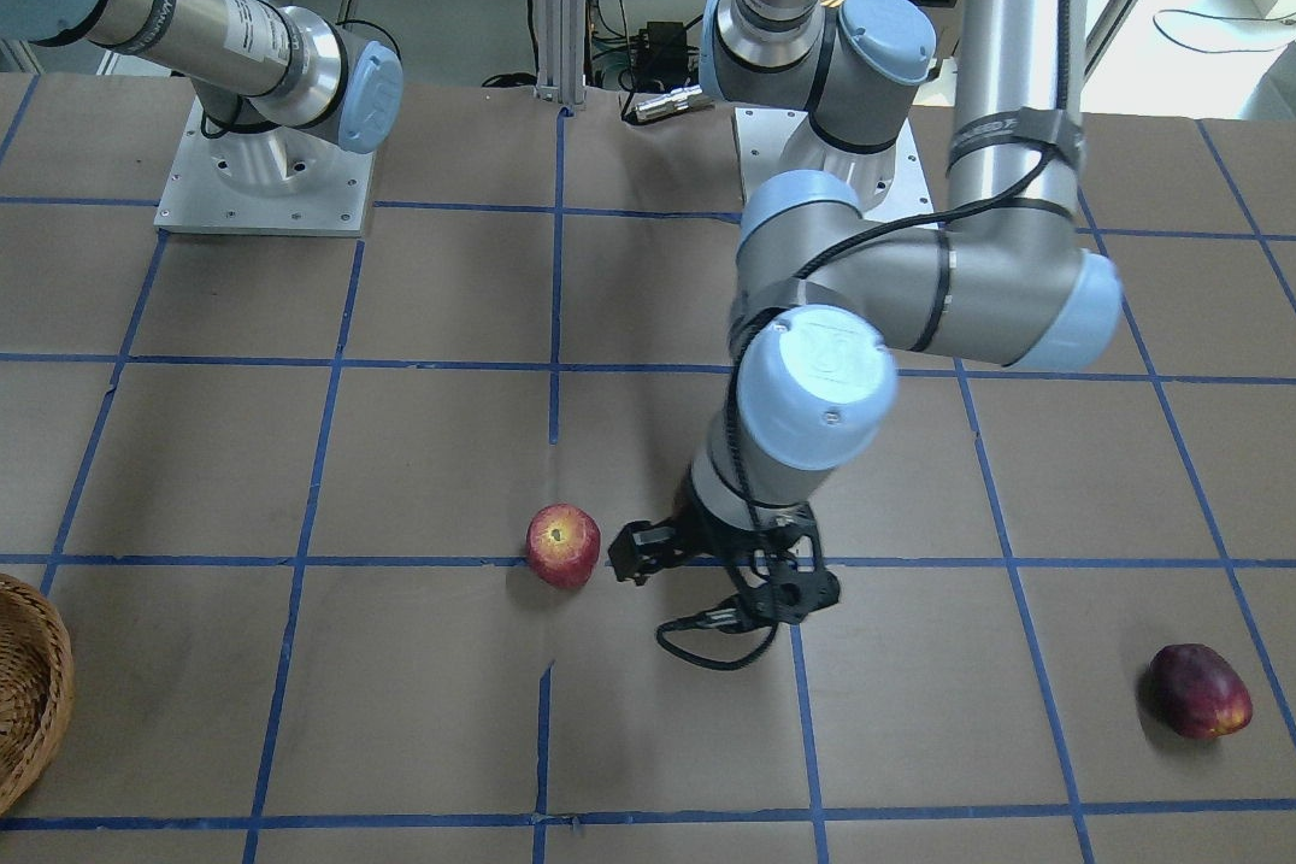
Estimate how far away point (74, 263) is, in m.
1.02
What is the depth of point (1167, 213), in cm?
114.8
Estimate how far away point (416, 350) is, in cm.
97.9
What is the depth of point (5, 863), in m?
0.70
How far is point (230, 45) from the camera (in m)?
0.72
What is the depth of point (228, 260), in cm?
103.4
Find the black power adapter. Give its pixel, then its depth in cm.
(661, 47), 221.9 cm
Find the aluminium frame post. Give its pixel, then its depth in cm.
(560, 21), 108.8 cm
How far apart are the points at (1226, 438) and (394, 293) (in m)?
0.99
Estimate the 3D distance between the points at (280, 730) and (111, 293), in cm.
57.5
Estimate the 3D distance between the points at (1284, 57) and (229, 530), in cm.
314.3
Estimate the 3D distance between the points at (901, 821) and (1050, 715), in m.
0.18
